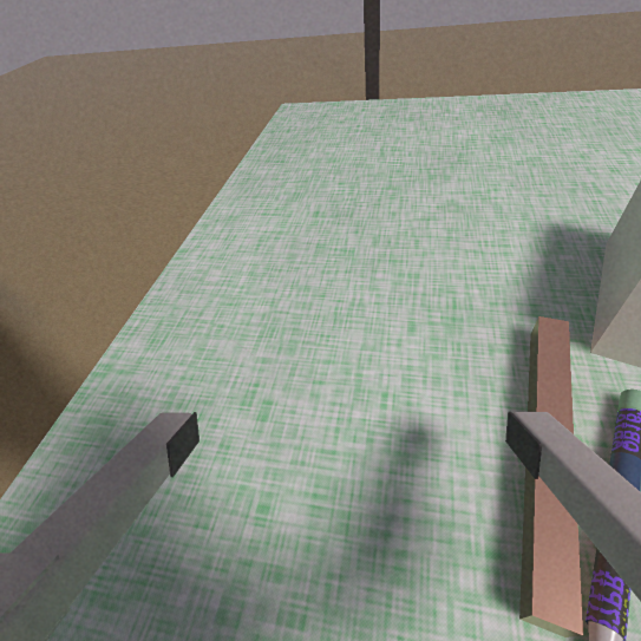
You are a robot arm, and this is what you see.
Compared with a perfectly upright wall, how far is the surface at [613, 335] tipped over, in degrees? 0°
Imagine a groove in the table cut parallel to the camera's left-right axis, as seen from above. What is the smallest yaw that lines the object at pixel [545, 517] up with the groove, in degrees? 69°
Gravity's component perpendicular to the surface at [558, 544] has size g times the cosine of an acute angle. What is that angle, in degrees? 0°
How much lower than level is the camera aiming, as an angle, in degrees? 47°
